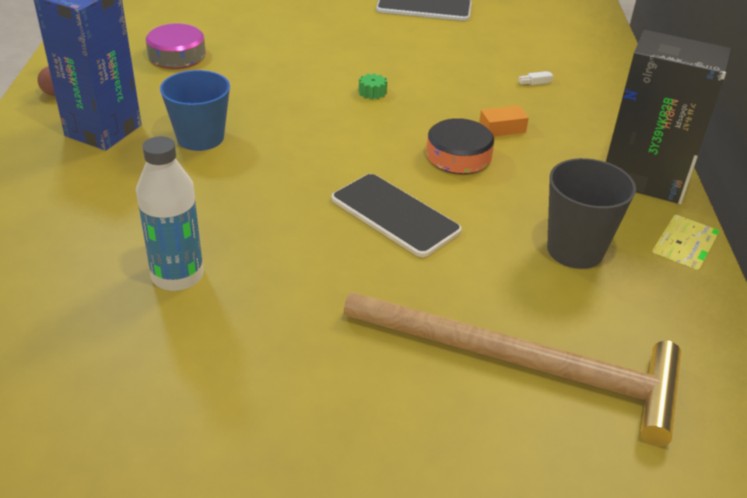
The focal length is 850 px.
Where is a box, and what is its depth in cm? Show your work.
Location: (666, 112)
Edges: (644, 194), (686, 38)
Span in the image = sqrt((686 - 644)^2 + (194 - 38)^2) = 162 px
Physical span ≈ 19.1 cm
Distance = focal length * physical span / span in the image = 850 * 19.1 / 162 = 100.2 cm
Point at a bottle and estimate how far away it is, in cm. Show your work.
Location: (169, 218)
Edges: (140, 216), (196, 209)
Span in the image = sqrt((196 - 140)^2 + (216 - 209)^2) = 56 px
Physical span ≈ 5.4 cm
Distance = focal length * physical span / span in the image = 850 * 5.4 / 56 = 82.0 cm
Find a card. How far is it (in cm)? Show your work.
Location: (685, 242)
Edges: (663, 232), (708, 250)
Span in the image = sqrt((708 - 663)^2 + (250 - 232)^2) = 48 px
Physical span ≈ 5.3 cm
Distance = focal length * physical span / span in the image = 850 * 5.3 / 48 = 93.9 cm
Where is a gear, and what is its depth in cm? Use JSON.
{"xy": [373, 86], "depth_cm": 118.9}
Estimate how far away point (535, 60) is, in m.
1.314
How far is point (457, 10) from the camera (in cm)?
142.2
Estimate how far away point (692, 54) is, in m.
0.953
